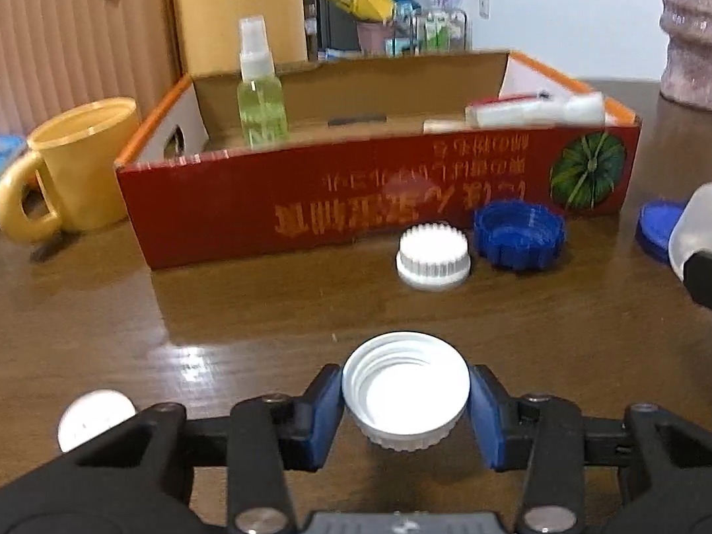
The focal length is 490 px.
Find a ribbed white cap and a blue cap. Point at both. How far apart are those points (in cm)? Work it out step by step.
Ribbed white cap: at (433, 256), depth ≈ 26.1 cm
Blue cap: at (519, 225), depth ≈ 28.6 cm
Offset in the image plane ≈ 5.5 cm
Depth offset = 28.6 - 26.1 = 2.5 cm
Total distance = √(offset in the image plane² + depth offset²) = √(5.5² + 2.5²) = 6.0 cm
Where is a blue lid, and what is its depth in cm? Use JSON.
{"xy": [658, 225], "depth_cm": 29.2}
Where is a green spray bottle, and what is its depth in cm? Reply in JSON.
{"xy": [261, 93], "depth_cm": 30.7}
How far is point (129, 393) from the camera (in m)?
0.198
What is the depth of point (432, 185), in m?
0.284
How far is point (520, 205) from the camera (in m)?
0.293
